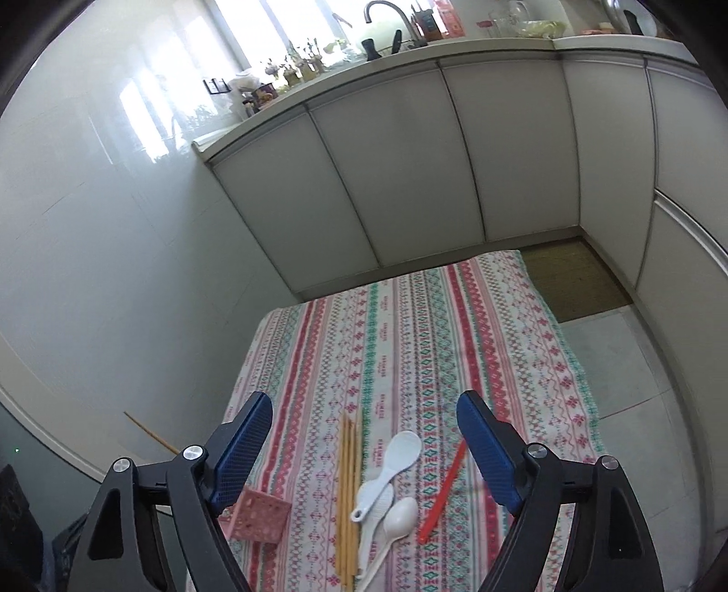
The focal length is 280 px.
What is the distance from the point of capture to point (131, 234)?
0.490 metres

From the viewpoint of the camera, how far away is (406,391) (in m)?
0.395

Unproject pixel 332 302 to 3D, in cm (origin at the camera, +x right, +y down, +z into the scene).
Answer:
(-7.3, -3.7, 60.9)

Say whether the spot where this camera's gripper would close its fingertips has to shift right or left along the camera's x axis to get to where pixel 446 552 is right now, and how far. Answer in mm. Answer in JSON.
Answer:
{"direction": "right", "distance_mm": 88}

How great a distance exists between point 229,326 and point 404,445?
680 mm

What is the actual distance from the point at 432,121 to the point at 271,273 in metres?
0.811

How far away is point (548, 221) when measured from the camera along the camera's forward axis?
0.828 metres

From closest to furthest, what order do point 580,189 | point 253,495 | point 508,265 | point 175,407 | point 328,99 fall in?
1. point 253,495
2. point 508,265
3. point 175,407
4. point 328,99
5. point 580,189

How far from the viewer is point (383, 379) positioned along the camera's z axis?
42.7cm

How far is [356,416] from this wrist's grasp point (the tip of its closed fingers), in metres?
0.289

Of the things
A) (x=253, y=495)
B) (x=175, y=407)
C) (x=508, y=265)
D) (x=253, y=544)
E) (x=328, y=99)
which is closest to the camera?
(x=253, y=495)

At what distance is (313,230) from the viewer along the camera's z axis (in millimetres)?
961

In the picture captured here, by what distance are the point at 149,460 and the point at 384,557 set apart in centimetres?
54.8

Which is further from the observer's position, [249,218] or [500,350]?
[249,218]

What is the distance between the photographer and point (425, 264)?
103.0 cm

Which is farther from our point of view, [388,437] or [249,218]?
[249,218]

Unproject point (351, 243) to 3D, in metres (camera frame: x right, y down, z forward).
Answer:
(-0.053, -0.275, 0.992)

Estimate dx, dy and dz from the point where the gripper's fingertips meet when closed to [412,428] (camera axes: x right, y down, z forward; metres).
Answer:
(0.062, 0.109, 0.224)

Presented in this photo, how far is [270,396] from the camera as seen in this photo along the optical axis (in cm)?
48.6

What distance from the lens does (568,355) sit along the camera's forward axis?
0.325 m

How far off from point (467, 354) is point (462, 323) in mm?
63

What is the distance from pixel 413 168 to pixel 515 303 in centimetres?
57.5

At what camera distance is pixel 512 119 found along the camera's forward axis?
0.600 meters

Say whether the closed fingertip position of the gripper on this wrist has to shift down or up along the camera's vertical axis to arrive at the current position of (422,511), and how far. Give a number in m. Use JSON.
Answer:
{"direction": "down", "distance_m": 0.187}

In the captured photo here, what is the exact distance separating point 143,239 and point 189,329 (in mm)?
278

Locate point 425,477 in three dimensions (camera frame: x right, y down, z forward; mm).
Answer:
(73, 190, 297)
